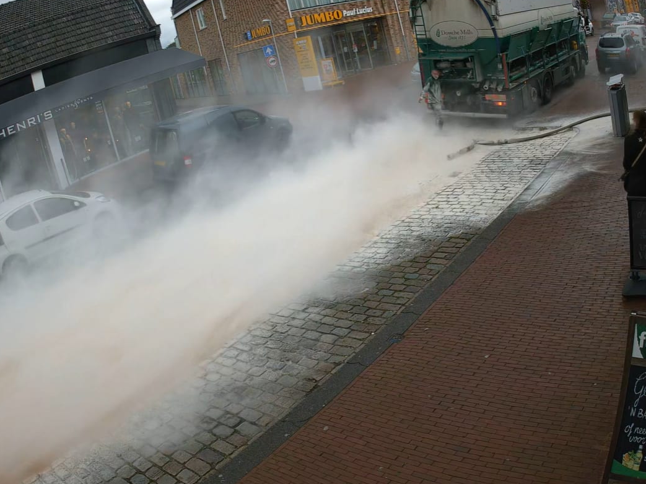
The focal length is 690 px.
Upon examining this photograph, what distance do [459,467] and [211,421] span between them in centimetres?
256

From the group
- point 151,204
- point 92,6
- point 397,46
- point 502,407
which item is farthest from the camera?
point 397,46

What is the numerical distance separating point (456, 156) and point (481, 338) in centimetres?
822

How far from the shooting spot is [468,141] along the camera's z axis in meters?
15.7

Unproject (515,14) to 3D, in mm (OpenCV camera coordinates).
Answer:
(4381, -5175, 15711)

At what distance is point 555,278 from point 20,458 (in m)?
6.03

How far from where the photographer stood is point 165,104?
2497 centimetres

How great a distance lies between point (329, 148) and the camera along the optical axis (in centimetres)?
1693

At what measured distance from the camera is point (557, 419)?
551 centimetres

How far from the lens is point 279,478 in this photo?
5.59 meters

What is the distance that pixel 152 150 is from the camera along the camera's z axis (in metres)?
15.5

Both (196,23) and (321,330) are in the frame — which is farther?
(196,23)

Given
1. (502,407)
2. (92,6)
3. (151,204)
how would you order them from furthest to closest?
(92,6) → (151,204) → (502,407)

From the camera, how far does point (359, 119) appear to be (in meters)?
20.7

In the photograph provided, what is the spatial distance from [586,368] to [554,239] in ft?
11.1

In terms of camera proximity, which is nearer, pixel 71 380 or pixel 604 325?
pixel 604 325

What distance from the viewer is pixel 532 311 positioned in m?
7.33

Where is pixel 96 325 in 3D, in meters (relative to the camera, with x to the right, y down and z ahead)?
(-3.09, 1.14, 9.41)

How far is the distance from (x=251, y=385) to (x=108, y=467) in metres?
1.61

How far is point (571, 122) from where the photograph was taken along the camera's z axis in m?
15.4

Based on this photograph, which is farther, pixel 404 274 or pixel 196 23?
pixel 196 23

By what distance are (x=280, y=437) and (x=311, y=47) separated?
30597mm

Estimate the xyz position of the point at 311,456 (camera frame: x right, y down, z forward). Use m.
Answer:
(-0.10, 1.81, 5.80)
